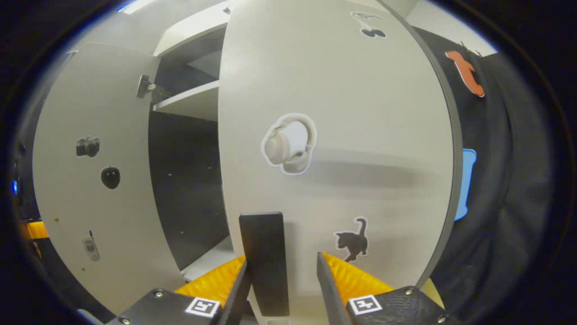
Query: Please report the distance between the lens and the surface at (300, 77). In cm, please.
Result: 14
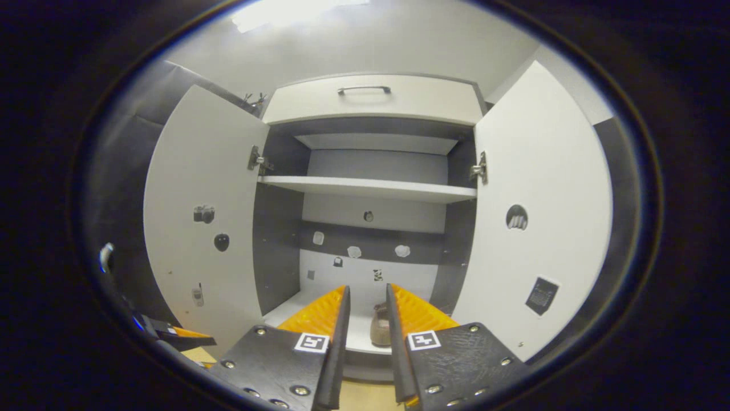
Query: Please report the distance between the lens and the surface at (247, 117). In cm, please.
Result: 27
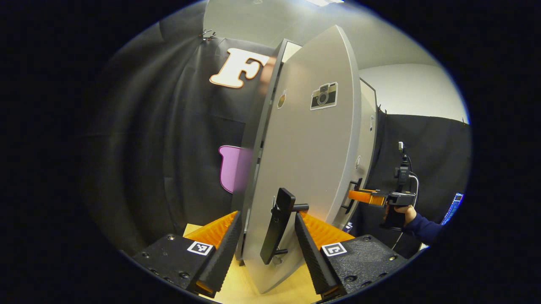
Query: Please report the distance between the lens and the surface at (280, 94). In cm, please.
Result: 29
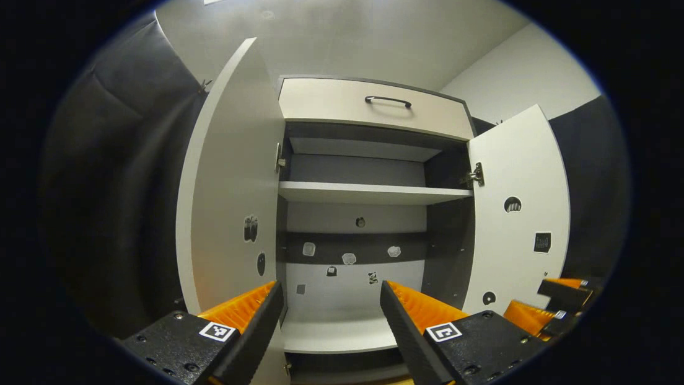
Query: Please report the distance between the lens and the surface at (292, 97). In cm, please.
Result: 39
